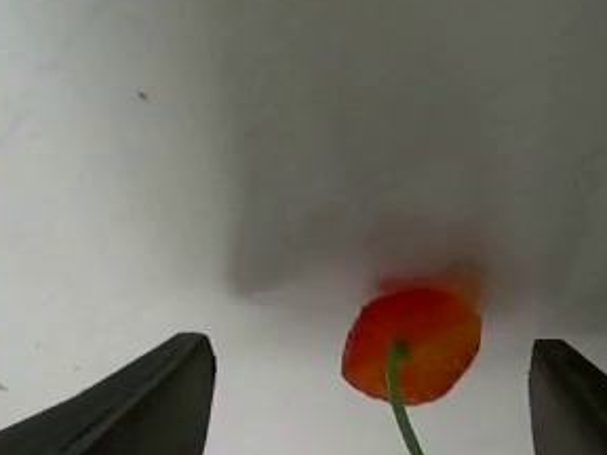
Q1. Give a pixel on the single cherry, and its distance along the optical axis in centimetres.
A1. 414,342, 14 cm

